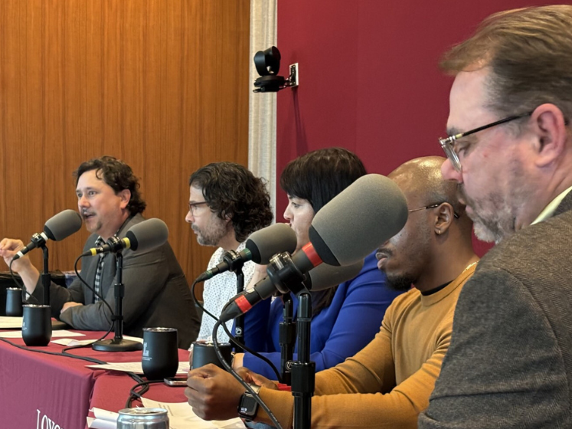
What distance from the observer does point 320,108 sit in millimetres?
4449

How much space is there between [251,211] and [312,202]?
870 millimetres

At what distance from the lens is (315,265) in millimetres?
1105

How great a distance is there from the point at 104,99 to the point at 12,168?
825mm

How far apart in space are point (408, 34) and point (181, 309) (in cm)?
160

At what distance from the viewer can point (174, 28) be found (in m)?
5.77

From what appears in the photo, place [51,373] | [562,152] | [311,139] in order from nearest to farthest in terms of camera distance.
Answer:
1. [562,152]
2. [51,373]
3. [311,139]

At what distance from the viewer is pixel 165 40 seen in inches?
226

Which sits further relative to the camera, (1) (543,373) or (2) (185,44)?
(2) (185,44)

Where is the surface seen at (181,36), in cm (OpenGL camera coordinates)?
(-81, 137, -578)

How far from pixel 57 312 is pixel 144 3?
3069 mm

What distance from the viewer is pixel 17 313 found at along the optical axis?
3212 millimetres

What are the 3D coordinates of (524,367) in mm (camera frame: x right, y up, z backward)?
(233, -150, -727)

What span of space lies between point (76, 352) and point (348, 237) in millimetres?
1531

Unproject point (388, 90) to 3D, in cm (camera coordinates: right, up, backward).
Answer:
(49, 60, -358)

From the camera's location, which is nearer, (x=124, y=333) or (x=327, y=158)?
(x=327, y=158)

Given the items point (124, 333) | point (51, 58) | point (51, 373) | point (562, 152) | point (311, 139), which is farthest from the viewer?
point (51, 58)

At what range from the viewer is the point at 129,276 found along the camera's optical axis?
9.93 ft

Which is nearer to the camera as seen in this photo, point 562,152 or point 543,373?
point 543,373

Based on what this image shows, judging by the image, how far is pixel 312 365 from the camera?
111 centimetres

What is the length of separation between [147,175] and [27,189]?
86 centimetres

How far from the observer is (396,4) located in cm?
352

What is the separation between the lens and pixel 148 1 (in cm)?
570
